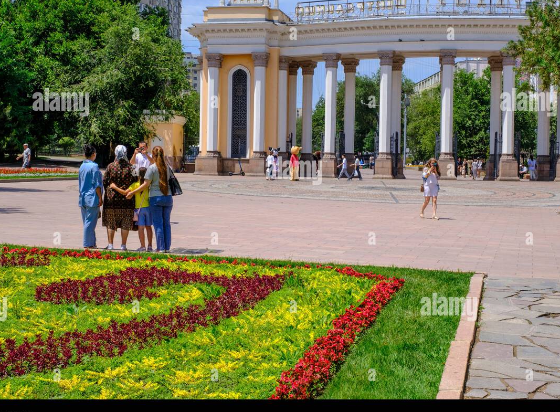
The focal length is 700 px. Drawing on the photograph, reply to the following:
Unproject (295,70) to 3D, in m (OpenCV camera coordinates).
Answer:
(1.17, -10.08, 51.43)

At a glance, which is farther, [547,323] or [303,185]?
[303,185]

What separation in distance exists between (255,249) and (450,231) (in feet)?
17.1

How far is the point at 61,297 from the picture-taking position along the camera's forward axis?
7703 millimetres

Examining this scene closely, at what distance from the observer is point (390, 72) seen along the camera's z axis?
1811 inches

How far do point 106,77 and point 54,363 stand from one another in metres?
38.2

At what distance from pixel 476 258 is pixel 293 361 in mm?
6504

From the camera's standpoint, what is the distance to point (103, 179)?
11.4 metres

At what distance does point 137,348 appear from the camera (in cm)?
575

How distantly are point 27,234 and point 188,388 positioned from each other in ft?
30.9

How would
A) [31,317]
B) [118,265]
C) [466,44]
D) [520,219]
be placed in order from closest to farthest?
[31,317], [118,265], [520,219], [466,44]

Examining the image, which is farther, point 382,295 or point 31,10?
point 31,10

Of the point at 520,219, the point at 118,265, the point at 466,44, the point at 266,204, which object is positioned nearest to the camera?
the point at 118,265

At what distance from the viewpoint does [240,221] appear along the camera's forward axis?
1636cm

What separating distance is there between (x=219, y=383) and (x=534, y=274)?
20.2 ft

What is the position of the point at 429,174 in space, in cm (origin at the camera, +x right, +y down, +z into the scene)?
(395, -83, 1835)

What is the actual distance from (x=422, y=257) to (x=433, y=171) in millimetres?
7722

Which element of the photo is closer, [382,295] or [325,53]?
[382,295]

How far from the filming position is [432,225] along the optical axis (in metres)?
16.2

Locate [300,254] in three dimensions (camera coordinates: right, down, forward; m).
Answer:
(0.33, 0.79, 11.24)

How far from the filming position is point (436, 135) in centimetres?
4800

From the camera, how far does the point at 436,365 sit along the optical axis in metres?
5.38

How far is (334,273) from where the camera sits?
29.5 ft
